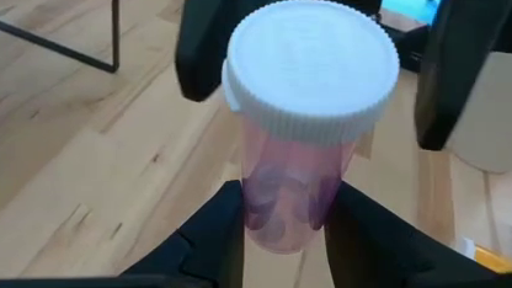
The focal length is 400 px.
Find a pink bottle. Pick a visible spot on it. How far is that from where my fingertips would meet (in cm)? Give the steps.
Where the fingertips would meet: at (280, 200), depth ≈ 11.0 cm
Pink bottle: at (312, 58), depth ≈ 6.4 cm
Forward = object depth − fingertip depth = 6.4 − 11.0 = -4.6 cm
Right of the fingertips ≈ 0.1 cm
Down from the fingertips ≈ -3.1 cm
Distance = √(forward² + right² + down²) = √((-4.6)² + 0.1² + (-3.1)²) = 5.5 cm
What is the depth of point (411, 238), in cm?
7.1
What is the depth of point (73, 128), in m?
0.358
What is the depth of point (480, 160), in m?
0.439
